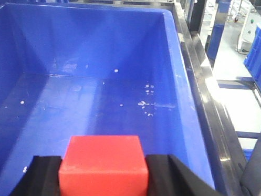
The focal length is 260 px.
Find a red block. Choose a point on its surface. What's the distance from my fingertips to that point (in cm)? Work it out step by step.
Where the fingertips would meet: pixel (103, 166), depth ≈ 12.0 cm
Red block: pixel (104, 169), depth ≈ 9.3 cm
Forward = object depth - fingertip depth = 9.3 - 12.0 = -2.7 cm
Right of the fingertips ≈ 0.0 cm
Down from the fingertips ≈ -0.6 cm
Straight-line distance = sqrt(forward^2 + right^2 + down^2) = sqrt((-2.7)^2 + 0.0^2 + (-0.6)^2) = 2.8 cm
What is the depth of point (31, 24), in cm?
55.3
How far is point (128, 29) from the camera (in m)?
0.538
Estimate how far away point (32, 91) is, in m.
0.573
